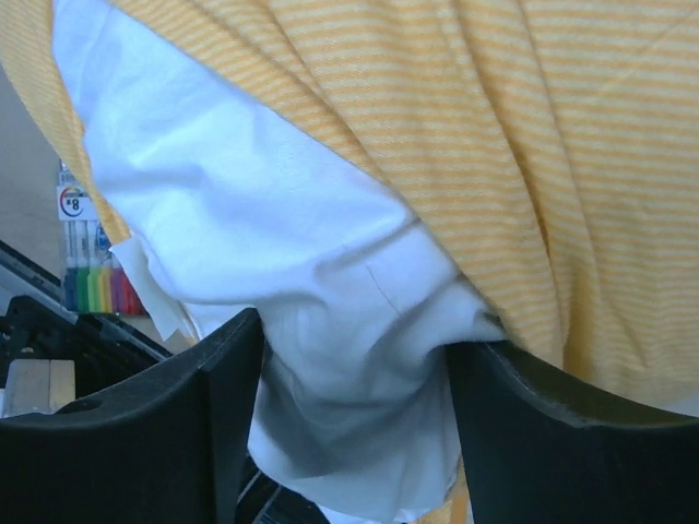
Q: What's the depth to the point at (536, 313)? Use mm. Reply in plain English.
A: Somewhere near 102 millimeters.
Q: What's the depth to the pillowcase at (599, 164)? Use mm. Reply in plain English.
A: Somewhere near 100 millimeters.
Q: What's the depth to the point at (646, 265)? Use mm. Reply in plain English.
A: Somewhere near 106 millimeters.
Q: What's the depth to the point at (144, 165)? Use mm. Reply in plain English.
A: Somewhere near 124 millimeters.
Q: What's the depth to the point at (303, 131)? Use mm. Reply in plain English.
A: Somewhere near 107 millimeters.
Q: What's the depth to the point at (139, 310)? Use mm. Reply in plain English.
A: Somewhere near 401 millimeters.
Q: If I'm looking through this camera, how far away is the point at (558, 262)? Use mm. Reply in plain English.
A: About 106 millimeters from the camera.
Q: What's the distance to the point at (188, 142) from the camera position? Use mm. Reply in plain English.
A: Maybe 118 millimeters.
